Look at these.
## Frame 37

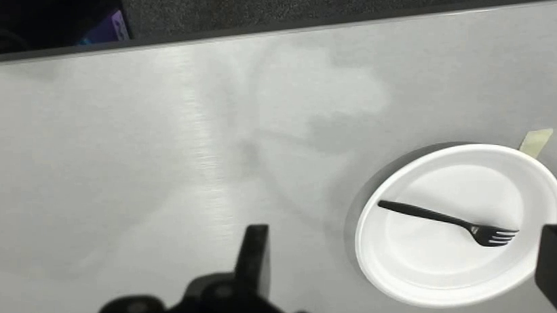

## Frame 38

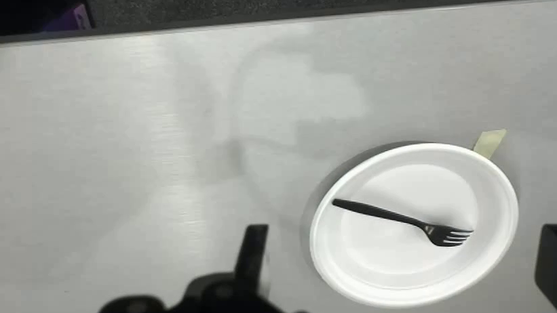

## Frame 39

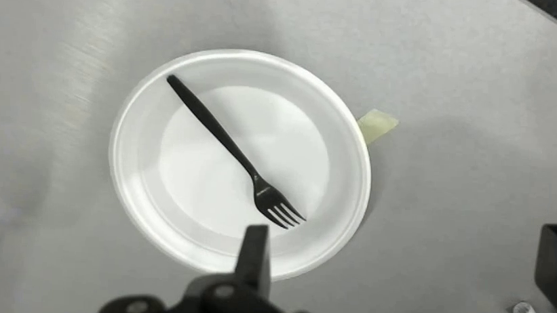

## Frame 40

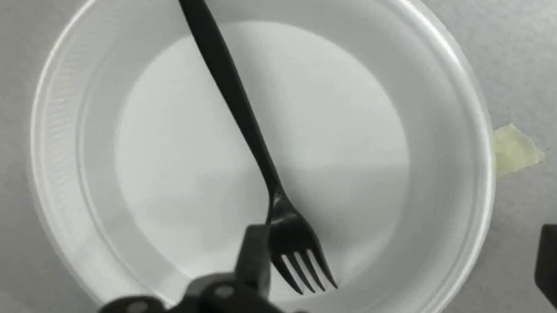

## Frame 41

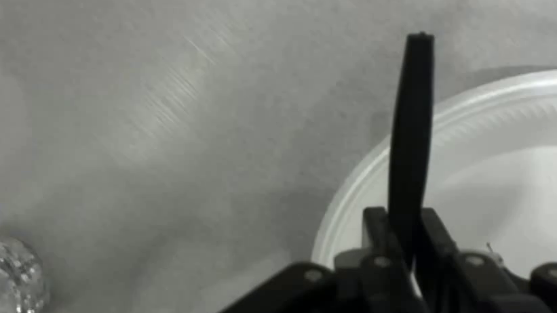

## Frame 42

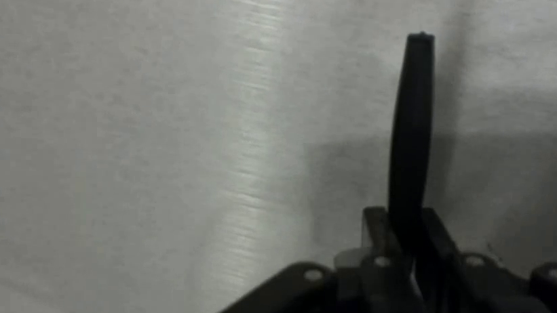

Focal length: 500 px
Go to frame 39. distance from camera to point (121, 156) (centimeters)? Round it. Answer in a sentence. Point (121, 156) lies at roughly 44 centimeters from the camera.
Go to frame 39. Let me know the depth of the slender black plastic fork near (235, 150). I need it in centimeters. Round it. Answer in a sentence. As far as I can tell, the slender black plastic fork near (235, 150) is 43 centimeters from the camera.
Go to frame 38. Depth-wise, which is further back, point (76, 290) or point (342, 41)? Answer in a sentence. Ranking point (76, 290) and point (342, 41) by depth, the farther comes out as point (76, 290).
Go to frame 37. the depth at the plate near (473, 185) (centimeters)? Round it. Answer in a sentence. The camera sees the plate near (473, 185) at a depth of 52 centimeters.
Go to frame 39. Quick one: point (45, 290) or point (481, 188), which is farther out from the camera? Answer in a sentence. Checking point (481, 188) against point (45, 290), the farther from the camera turns out to be point (45, 290).
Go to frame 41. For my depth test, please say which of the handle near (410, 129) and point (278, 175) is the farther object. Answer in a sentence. Measured from the camera, the farther of the handle near (410, 129) and point (278, 175) is point (278, 175).
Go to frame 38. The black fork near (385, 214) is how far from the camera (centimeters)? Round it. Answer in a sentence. Looking through the camera, the black fork near (385, 214) is about 52 centimeters away.
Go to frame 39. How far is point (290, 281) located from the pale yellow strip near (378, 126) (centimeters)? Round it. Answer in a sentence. A string stretched from point (290, 281) to the pale yellow strip near (378, 126) would measure 19 centimeters.
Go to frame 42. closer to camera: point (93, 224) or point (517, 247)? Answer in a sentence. The nearer to the camera, of point (93, 224) and point (517, 247), is point (517, 247).
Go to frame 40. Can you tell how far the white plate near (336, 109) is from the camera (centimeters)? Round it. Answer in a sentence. The white plate near (336, 109) appears at a camera distance of 24 centimeters.
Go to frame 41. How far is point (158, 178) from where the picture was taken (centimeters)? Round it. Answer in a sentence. Looking through the camera, point (158, 178) is about 28 centimeters away.
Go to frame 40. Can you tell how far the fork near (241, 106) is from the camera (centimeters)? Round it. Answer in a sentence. The fork near (241, 106) is at a depth of 23 centimeters.
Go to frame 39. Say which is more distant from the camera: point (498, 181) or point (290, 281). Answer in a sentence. Of point (498, 181) and point (290, 281), the one sitting further away is point (290, 281).
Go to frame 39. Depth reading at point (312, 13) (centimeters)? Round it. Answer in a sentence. In camera coordinates, point (312, 13) has a depth of 39 centimeters.
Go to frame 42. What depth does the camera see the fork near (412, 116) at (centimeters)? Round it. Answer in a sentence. Seen from the camera, the fork near (412, 116) lies at a depth of 14 centimeters.
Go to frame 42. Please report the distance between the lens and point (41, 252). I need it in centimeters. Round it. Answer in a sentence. Point (41, 252) is at a depth of 25 centimeters.
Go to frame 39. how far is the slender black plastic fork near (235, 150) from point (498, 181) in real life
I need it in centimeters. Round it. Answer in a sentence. The direct distance between point (498, 181) and the slender black plastic fork near (235, 150) works out to 23 centimeters.
